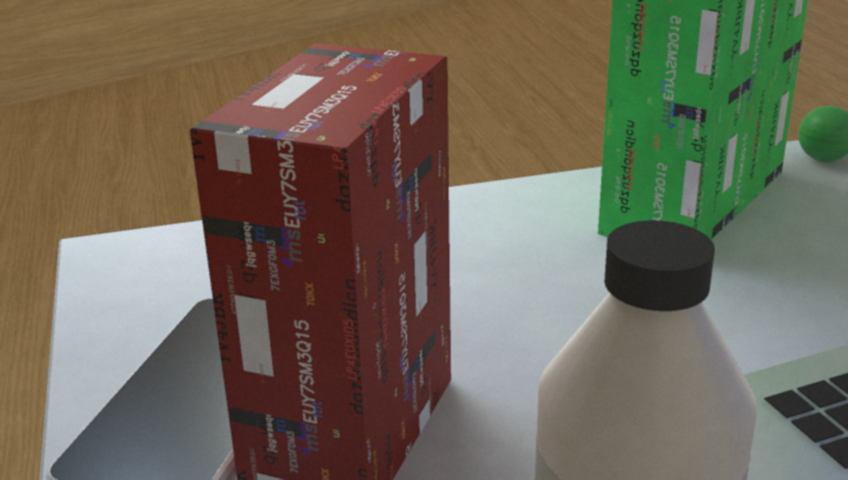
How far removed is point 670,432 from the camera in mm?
295

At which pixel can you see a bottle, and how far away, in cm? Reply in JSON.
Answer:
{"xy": [647, 373], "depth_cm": 29.6}

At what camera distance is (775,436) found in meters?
0.472

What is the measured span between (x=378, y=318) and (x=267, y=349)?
4.6 centimetres

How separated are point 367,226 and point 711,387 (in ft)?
0.485

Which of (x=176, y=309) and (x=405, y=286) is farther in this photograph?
(x=176, y=309)

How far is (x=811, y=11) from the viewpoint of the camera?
3523 millimetres

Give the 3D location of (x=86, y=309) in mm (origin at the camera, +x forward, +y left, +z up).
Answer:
(603, 193, -40)

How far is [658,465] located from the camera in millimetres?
295

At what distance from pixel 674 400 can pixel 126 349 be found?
35.5cm

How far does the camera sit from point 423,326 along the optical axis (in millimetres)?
477

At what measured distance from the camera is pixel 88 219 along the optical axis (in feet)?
7.473

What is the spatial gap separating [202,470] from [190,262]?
0.208 meters

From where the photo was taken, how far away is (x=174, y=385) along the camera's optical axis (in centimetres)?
52.2

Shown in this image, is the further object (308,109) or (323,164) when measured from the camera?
(308,109)

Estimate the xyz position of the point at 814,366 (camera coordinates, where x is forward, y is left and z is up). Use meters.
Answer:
(0.518, -0.192, -0.062)

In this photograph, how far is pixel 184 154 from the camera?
257.8 cm

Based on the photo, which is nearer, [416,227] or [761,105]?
[416,227]
